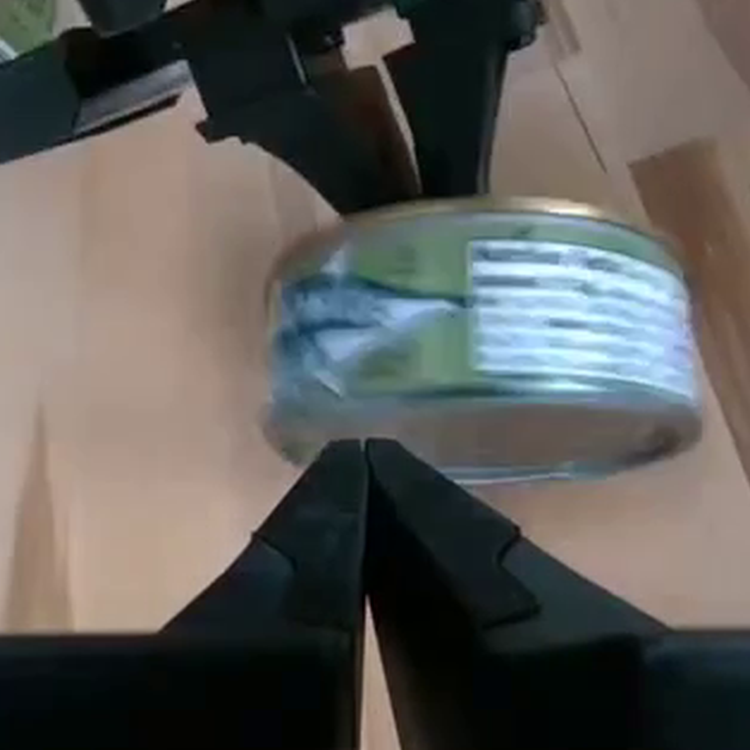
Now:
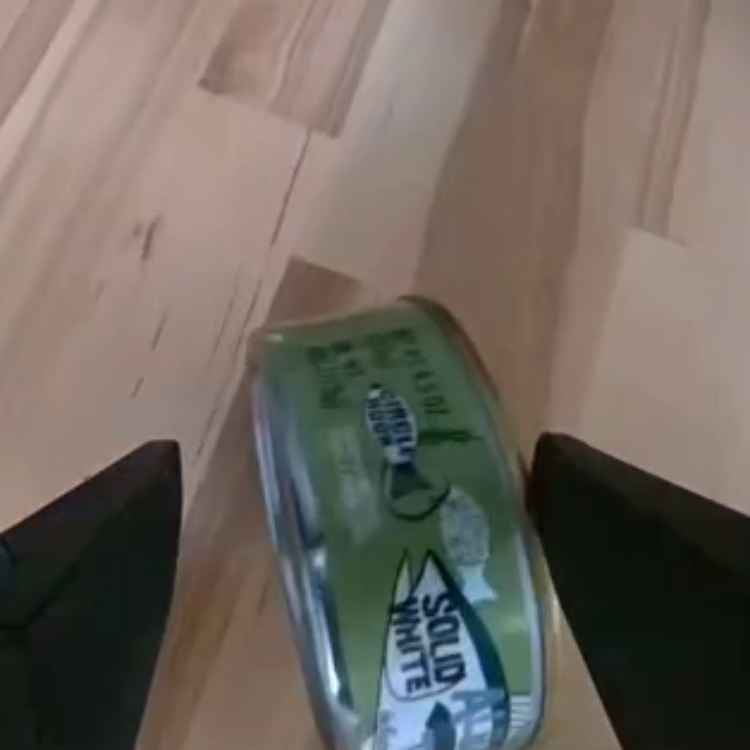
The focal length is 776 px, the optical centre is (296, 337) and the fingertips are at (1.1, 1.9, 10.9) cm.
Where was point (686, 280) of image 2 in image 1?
out of view
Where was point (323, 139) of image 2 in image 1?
[572, 63]
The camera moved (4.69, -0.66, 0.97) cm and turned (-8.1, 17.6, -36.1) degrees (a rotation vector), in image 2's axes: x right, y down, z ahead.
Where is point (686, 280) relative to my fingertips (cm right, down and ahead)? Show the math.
In image 1: out of view, so can't triangulate
Depth ≈ 22.5 cm
Right of the camera = (x − centre x) × depth ÷ focal length = (686 − 296) × 22.5 ÷ 776 = 11.3 cm
Down from the camera = (y − centre y) × depth ÷ focal length = (280 − 337) × 22.5 ÷ 776 = -1.7 cm
Offset = (right, down, depth) − fingertips = (11.3, -1.7, 22.5) − (1.1, 1.9, 10.9) = (10.2, -3.6, 11.6) cm
If I closed now, would that point be between the fingertips? no
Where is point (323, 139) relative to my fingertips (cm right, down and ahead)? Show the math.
In image 1: (572, 63)
Lens distortion: small
With the camera's turn undone = (572, 63) rotated by (8.1, -17.6, 36.1) degrees = (477, 110)
Shift in x = 477 − 323 = 154 px
Pixels from centre = 477 − 296 = 181 px
Depth = (focal length × move right − pixels from centre × move ahead) ÷ shift = (776 × 4.69 − 181 × 0.97) ÷ 154 = (3639.44 − 175.57) ÷ 154 = 3463.87 ÷ 154 = 22.5 cm
Right of the camera = (x − centre x) × depth ÷ focal length = (323 − 296) × 22.5 ÷ 776 = 0.8 cm
Down from the camera = (y − centre y) × depth ÷ focal length = (139 − 337) × 22.5 ÷ 776 = -5.7 cm
Offset = (right, down, depth) − fingertips = (0.8, -5.7, 22.5) − (1.1, 1.9, 10.9) = (-0.3, -7.6, 11.6) cm
If I closed now, would that point be between the fingertips? no
